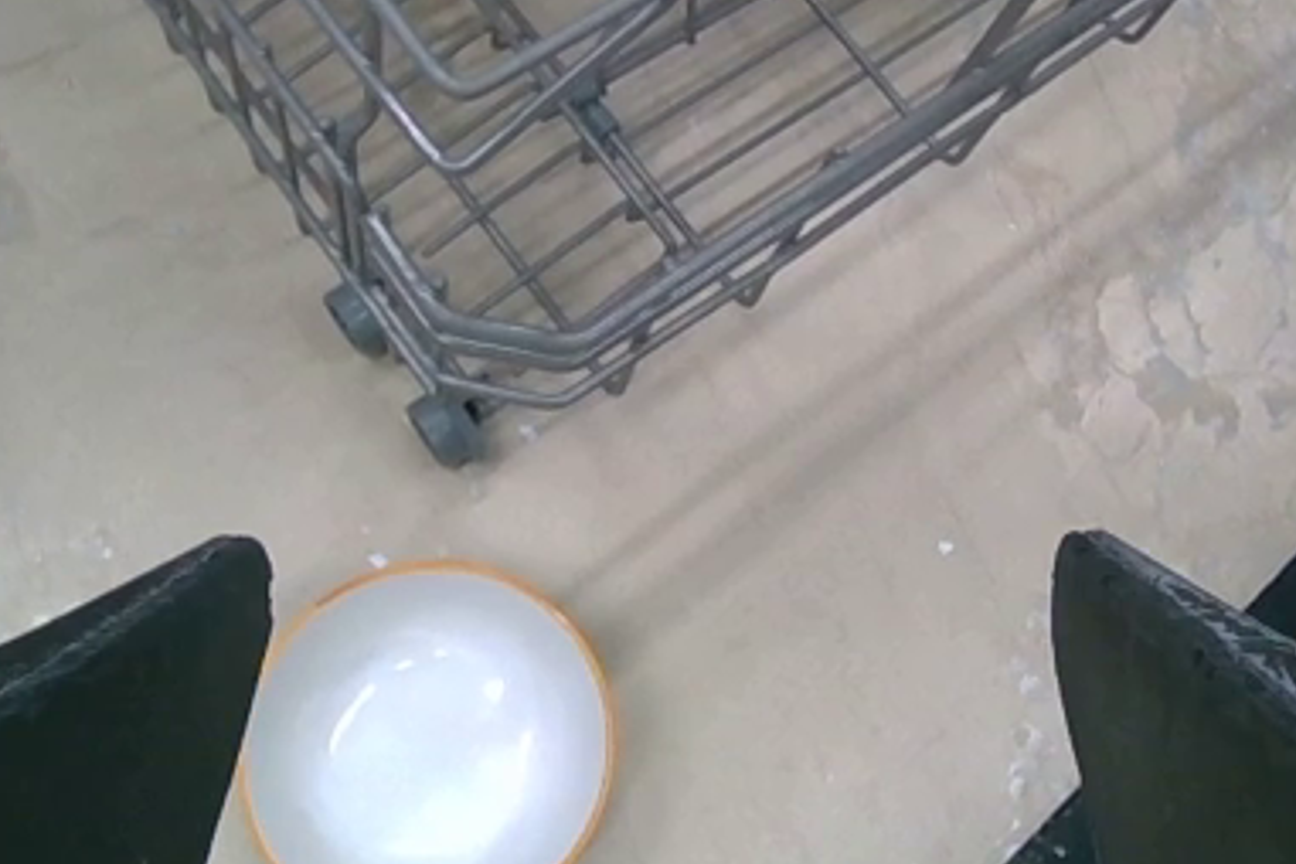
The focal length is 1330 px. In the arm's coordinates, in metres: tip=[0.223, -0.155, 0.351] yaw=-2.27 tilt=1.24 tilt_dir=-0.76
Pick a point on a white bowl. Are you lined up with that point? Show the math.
White bowl: pixel (430, 736)
Going straight down, the gripper lands at: (543, 792)
Gap right in the image ≈ -0.038 m
Gap up in the image ≈ 0.019 m
Image right, in the arm's axes = (cos(yaw), sin(yaw)) = (cos(-2.27), sin(-2.27)) = (-0.644, -0.765)
Image up, in the arm's axes = (-sin(yaw), cos(yaw)) = (0.765, -0.644)
Move = gap right × image right + gap up × image up = -0.038 × (-0.644, -0.765) + 0.019 × (0.765, -0.644) = (0.039, 0.017) m
Target = tip + move = (0.223, -0.155) + (0.039, 0.017) = (0.262, -0.138) m
Length of the move = √(0.039² + 0.017²) = 0.043 m
Lined up (within 0.02 m)? 0.043 ≥ 0.02, so no
